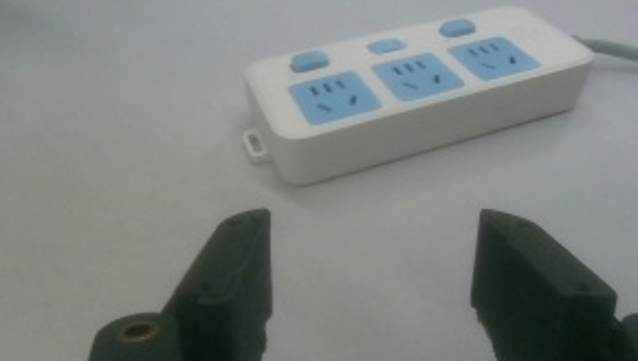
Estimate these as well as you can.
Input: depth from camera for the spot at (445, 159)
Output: 22.6 centimeters
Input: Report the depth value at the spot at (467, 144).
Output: 23.4 centimeters
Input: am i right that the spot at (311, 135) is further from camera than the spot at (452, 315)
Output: yes
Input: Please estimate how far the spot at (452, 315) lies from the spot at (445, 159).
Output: 8.4 centimeters
